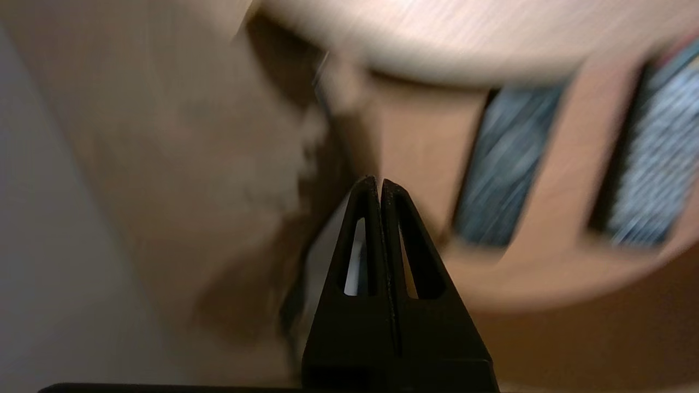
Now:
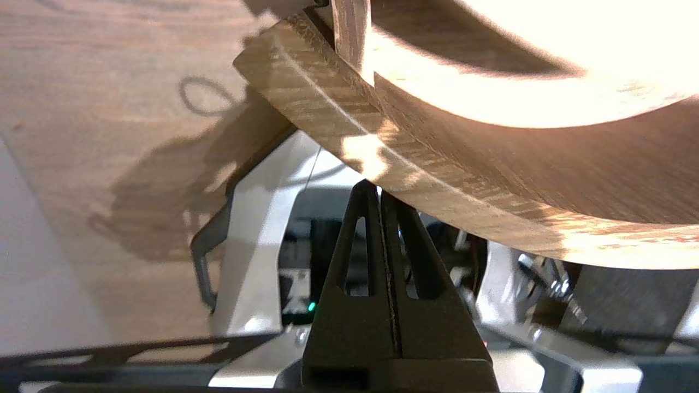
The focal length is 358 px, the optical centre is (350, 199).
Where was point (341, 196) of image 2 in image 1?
hidden
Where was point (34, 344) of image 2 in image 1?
out of view
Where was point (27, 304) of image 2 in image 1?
out of view
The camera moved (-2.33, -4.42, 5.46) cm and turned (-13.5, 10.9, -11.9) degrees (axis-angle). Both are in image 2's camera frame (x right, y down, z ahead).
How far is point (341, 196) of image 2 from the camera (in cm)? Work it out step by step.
Match in image 1: hidden, so can't triangulate
Estimated depth ≈ 54.2 cm
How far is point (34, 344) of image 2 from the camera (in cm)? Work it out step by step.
Match in image 1: out of view, so can't triangulate
Estimated depth ≈ 77.6 cm
